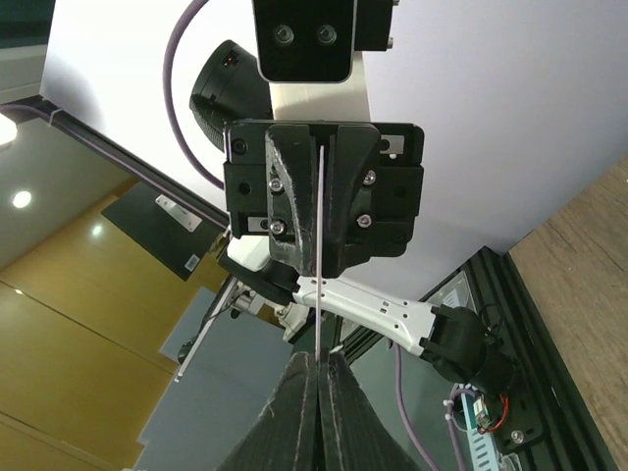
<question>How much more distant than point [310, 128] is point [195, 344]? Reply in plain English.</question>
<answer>The gap is 27.2 inches.</answer>
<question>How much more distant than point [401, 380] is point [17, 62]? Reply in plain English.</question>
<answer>The gap is 58.0 inches.</answer>
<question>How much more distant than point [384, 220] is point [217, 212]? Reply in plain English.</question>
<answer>The gap is 26.1 inches.</answer>
